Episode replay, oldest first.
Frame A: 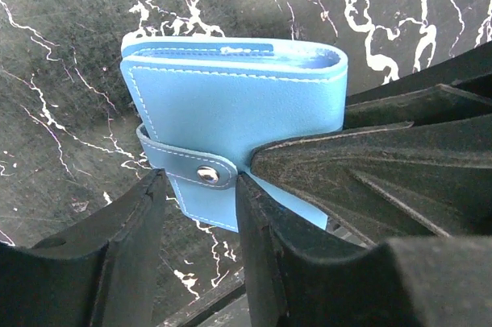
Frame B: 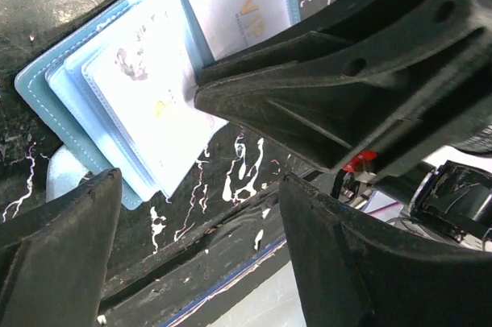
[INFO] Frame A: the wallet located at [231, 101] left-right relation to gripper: Right
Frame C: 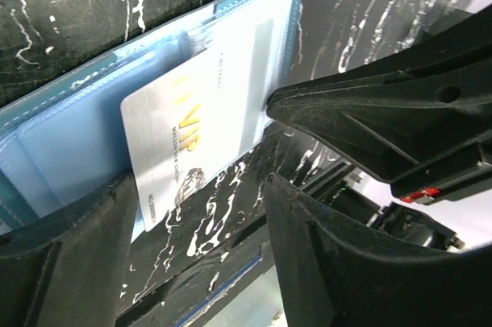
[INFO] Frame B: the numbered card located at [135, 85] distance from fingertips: 2 inches
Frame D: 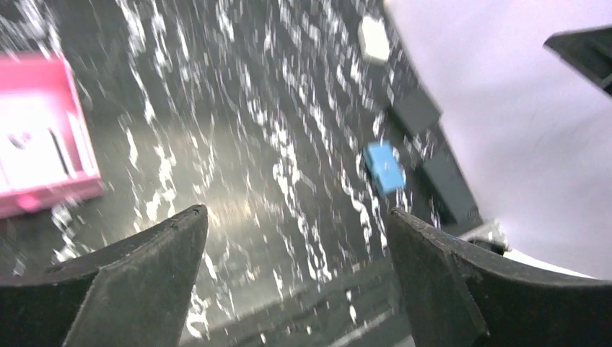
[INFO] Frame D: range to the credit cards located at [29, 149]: 15 inches
